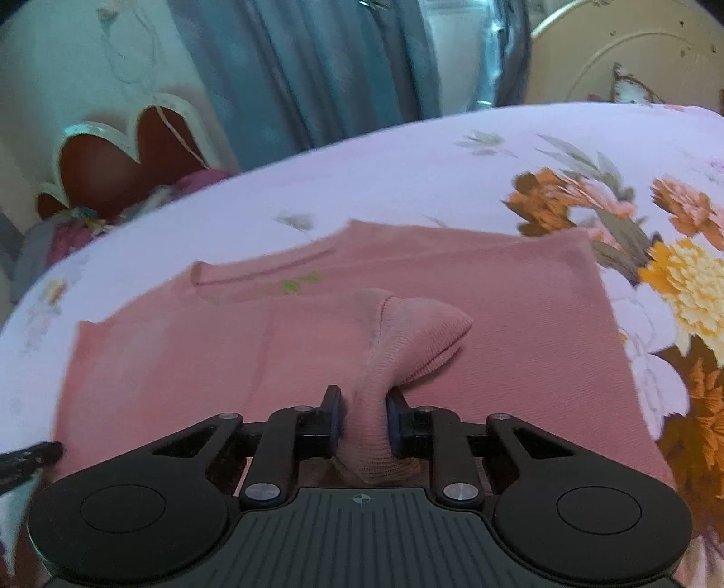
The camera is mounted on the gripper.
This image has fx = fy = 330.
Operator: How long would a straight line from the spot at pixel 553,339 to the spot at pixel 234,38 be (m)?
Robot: Around 1.278 metres, point to point.
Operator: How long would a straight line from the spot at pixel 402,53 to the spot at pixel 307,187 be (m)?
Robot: Around 0.895 metres, point to point.
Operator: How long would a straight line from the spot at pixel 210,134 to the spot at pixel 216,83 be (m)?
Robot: Around 0.253 metres, point to point.
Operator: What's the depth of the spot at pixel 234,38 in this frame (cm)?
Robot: 81.9 centimetres from the camera.
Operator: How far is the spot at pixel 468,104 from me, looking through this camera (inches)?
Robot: 41.0 inches.
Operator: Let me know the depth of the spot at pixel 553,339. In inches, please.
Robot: I'd say 6.6 inches.
